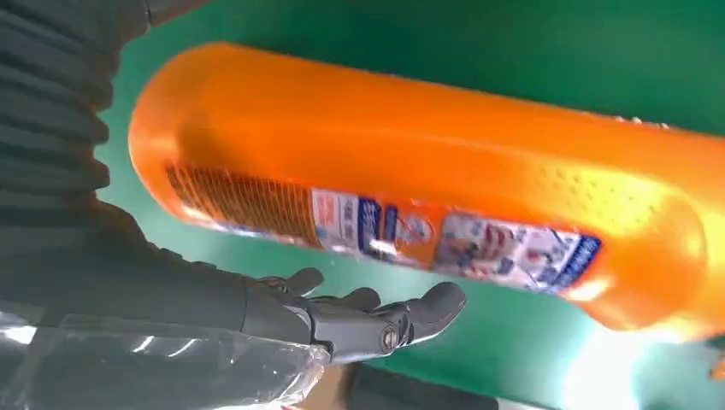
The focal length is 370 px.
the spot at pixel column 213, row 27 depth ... 178 millimetres
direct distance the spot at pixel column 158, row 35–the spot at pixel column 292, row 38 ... 76 millimetres
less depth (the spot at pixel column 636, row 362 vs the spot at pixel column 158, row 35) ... The spot at pixel column 158, row 35
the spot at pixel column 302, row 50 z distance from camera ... 176 millimetres
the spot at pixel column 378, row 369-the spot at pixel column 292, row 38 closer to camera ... The spot at pixel column 292, row 38
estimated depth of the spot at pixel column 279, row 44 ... 176 millimetres
